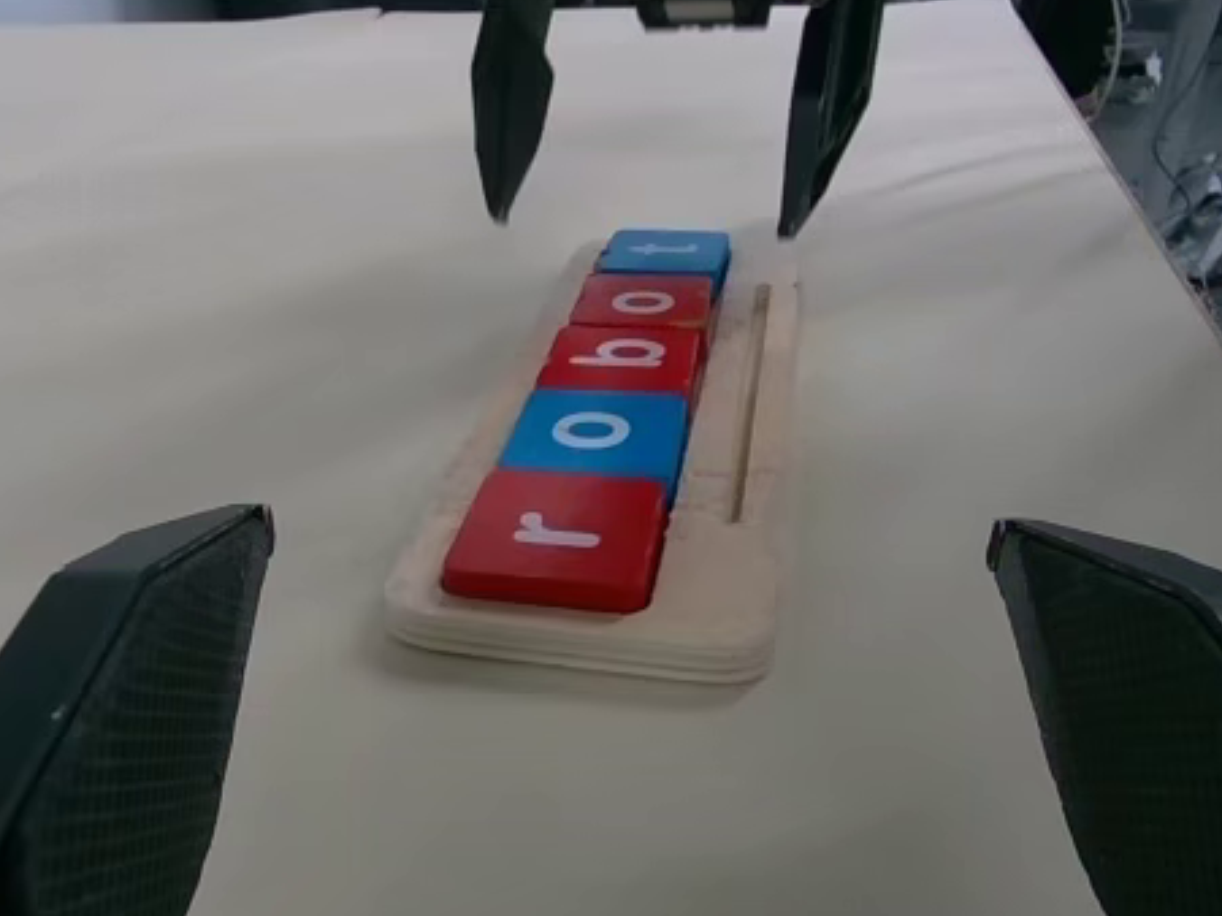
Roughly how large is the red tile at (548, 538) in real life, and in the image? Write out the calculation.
Actual size ≈ 3.0 cm
Edges: (462, 531), (659, 549)
Apparent size = √((659 - 462)² + (549 - 531)²) = 198 px
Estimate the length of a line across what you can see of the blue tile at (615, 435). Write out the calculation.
Actual size ≈ 3.1 cm
Edges: (521, 417), (684, 449)
Apparent size = √((684 - 521)² + (449 - 417)²) = 166 px
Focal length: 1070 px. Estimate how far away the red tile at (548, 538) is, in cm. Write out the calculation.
Distance = focal length · actual size / apparent size = 1070 · 3.0 / 198 = 16.2 cm
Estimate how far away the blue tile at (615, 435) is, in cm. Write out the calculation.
Distance = focal length · actual size / apparent size = 1070 · 3.1 / 166 = 20.0 cm
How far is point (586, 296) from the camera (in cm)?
23.7
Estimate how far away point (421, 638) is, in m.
0.156
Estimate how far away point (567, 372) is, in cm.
20.8
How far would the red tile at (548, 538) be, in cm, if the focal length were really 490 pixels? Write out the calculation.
Distance = focal length · actual size / apparent size = 490 · 3.0 / 198 = 7.4 cm
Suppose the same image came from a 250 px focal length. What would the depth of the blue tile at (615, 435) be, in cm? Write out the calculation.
Distance = focal length · actual size / apparent size = 250 · 3.1 / 166 = 4.7 cm
